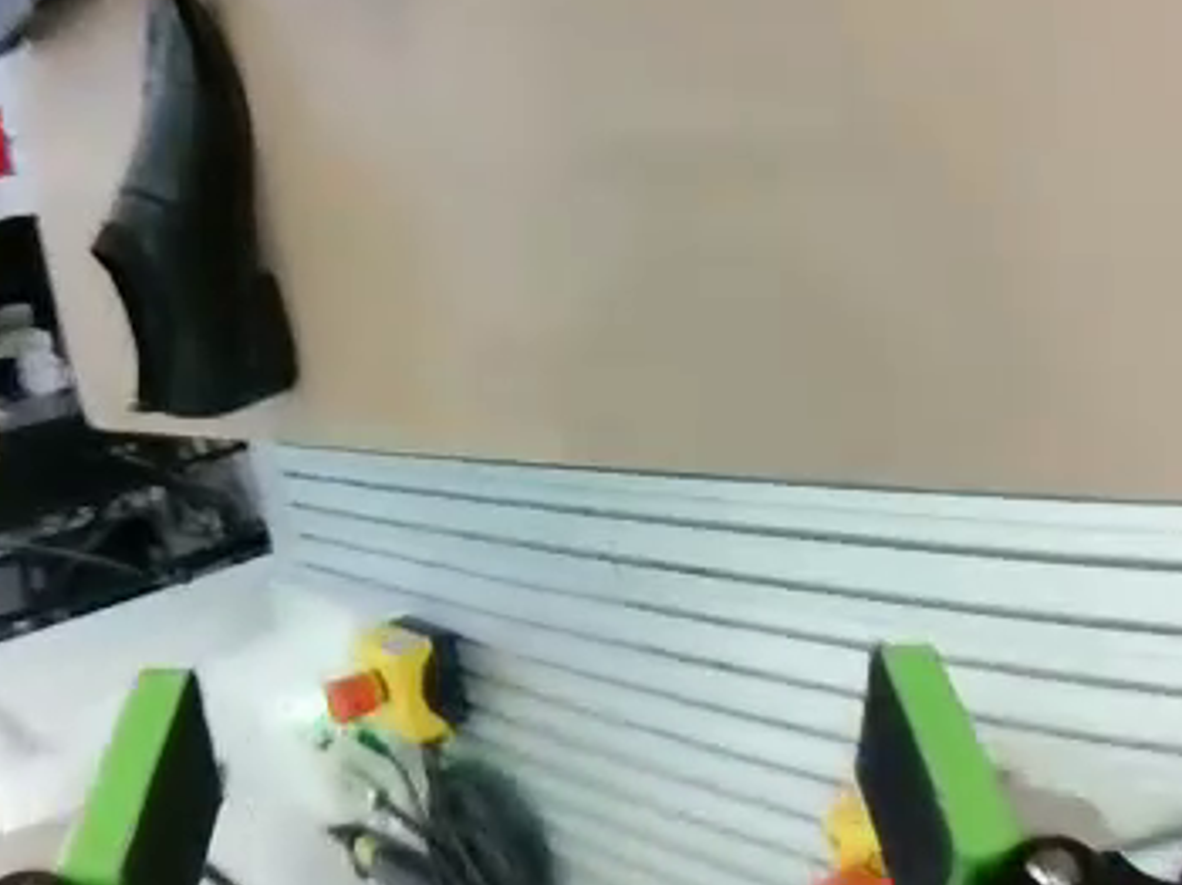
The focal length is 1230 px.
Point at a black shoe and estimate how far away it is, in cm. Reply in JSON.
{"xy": [173, 244], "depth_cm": 71.3}
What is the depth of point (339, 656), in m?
1.046
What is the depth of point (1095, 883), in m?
0.092
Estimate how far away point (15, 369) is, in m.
2.065
